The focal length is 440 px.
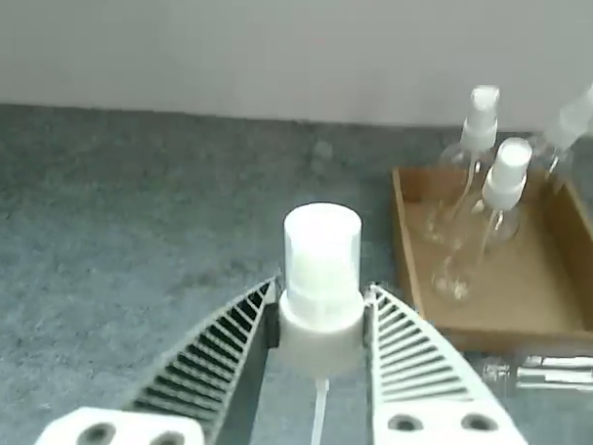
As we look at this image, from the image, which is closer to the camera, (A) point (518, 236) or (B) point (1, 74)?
(A) point (518, 236)

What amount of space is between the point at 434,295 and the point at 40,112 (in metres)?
0.47

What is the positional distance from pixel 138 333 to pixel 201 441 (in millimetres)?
289

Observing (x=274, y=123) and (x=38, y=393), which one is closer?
(x=38, y=393)

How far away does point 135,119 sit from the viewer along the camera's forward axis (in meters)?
0.50

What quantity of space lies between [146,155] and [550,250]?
1.300 ft

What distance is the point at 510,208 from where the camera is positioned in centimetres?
28.6

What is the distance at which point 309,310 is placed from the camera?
117mm

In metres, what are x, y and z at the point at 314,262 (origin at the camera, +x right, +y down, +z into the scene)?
(0.004, 0.010, 0.112)

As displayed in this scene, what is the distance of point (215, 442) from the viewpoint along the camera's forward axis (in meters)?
0.08

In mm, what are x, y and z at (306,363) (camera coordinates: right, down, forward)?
(3, 40, 125)

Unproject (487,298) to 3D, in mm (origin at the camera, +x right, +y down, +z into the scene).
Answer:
(153, 61, 356)

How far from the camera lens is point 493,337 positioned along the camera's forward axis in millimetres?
301

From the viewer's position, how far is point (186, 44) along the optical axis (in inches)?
17.48

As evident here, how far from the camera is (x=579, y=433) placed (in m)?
0.29

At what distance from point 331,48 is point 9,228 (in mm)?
346

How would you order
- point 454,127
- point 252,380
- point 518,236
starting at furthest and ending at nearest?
point 454,127, point 518,236, point 252,380

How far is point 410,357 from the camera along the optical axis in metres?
0.10

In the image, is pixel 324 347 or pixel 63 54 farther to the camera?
pixel 63 54

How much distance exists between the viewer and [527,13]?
0.39 meters

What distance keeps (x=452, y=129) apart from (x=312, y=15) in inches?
7.69

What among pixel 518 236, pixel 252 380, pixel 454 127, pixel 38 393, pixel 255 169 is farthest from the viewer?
pixel 454 127

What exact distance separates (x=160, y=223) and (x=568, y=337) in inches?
13.19
